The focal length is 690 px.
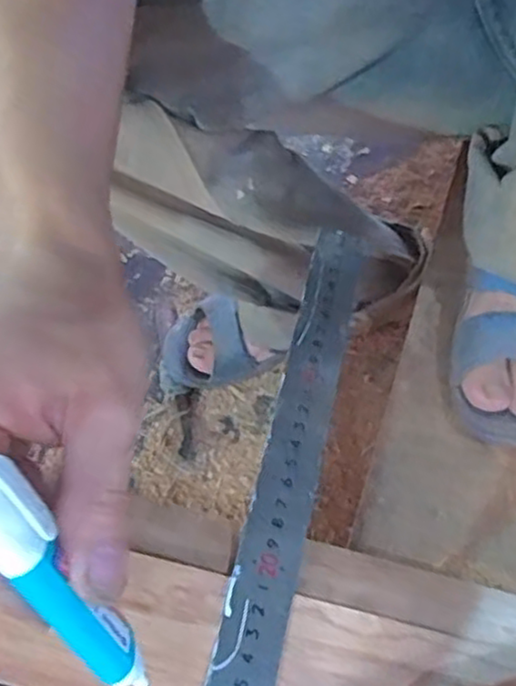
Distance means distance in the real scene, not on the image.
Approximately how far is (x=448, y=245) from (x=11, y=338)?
0.385m

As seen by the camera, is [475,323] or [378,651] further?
[475,323]

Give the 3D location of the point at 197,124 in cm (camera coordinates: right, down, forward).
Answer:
(-3.9, -14.1, 45.2)

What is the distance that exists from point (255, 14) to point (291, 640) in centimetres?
31.2

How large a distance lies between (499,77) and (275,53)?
0.151m

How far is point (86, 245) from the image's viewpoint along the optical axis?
269 mm

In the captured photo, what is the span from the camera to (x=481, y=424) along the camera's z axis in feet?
1.427

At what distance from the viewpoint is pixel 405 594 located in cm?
32.3

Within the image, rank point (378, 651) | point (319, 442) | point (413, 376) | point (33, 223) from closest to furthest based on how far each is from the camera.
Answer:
point (33, 223) → point (378, 651) → point (319, 442) → point (413, 376)

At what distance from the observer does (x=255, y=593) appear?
11.76 inches

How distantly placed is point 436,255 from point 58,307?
14.05 inches

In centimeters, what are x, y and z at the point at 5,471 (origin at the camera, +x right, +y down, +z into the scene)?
(-7.4, 3.8, 20.3)

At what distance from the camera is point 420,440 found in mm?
453

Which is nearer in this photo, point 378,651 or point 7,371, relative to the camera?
point 7,371

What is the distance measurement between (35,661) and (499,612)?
211 mm

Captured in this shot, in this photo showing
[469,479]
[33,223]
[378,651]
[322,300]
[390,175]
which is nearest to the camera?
[33,223]

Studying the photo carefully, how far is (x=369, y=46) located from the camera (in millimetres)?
394

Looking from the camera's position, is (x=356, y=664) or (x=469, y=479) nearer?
(x=356, y=664)

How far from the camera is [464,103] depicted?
18.39 inches

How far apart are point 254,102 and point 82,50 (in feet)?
0.447

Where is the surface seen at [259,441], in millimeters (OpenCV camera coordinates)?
(2, 94, 654)

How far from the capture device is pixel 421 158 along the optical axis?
84.2 centimetres

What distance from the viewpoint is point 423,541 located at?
41.5 cm
